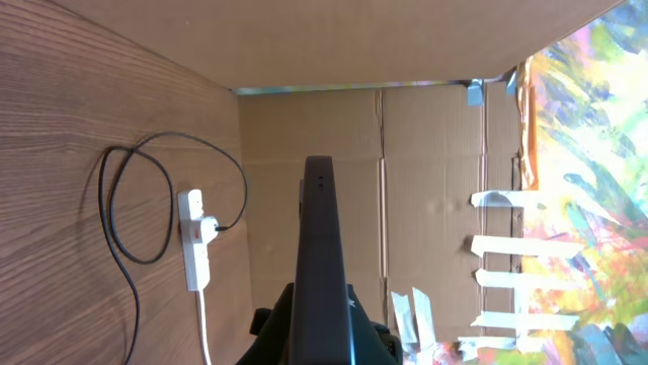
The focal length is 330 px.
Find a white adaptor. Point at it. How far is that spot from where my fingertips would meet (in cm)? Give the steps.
Where the fingertips would meet: pixel (321, 299), depth ≈ 9.5 cm
White adaptor: pixel (198, 226), depth ≈ 64.2 cm
Forward = object depth - fingertip depth = 64.2 - 9.5 = 54.7 cm
Right of the fingertips ≈ -24.5 cm
Down from the fingertips ≈ 5.1 cm
Total distance = √(forward² + right² + down²) = √(54.7² + (-24.5)² + 5.1²) = 60.2 cm
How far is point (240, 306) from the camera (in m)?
0.971
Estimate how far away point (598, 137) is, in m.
0.948
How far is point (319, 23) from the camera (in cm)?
49.7
